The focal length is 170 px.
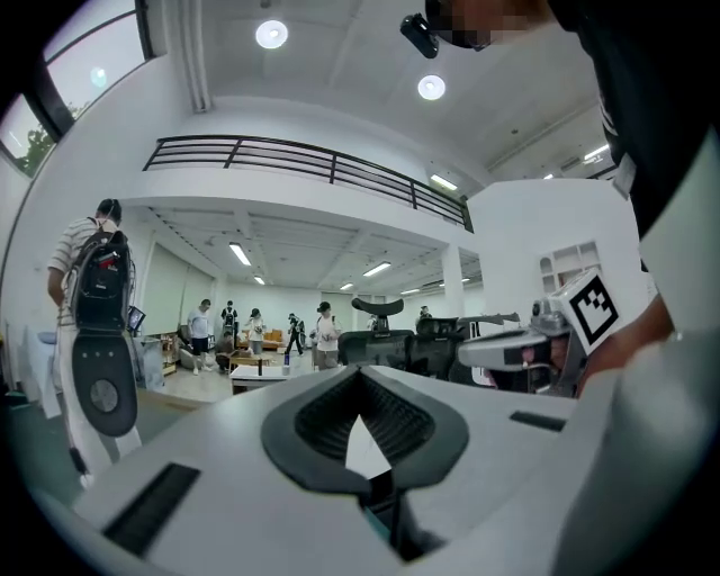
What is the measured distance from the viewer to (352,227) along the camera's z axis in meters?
2.55

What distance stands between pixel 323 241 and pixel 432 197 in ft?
7.84

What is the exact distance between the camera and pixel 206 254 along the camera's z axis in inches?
142.36

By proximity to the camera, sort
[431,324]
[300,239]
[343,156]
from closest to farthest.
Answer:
[431,324], [343,156], [300,239]

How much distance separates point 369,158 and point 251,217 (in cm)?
240.6

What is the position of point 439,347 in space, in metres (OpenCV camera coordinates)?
(0.663, 0.509, 1.251)

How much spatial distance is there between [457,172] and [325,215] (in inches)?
165.57

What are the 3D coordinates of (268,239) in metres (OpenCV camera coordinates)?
(-1.734, -0.885, 3.022)

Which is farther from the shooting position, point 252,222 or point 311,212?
point 252,222

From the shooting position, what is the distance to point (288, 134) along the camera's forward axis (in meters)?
2.23

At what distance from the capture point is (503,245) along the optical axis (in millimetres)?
2552

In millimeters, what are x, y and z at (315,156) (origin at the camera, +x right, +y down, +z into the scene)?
(-649, -1981, 2226)

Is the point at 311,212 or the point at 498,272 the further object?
the point at 498,272

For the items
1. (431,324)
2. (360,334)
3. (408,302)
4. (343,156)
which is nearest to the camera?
(360,334)

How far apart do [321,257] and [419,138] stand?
372.0 cm

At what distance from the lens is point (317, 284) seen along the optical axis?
6272 millimetres

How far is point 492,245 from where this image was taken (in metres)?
2.79

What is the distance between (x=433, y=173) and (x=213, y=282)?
8038 millimetres

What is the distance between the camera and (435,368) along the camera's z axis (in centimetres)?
130.5

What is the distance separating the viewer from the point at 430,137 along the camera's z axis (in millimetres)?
3230

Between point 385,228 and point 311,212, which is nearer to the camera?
point 311,212

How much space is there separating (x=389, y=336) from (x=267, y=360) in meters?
3.53

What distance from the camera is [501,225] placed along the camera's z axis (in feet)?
8.47
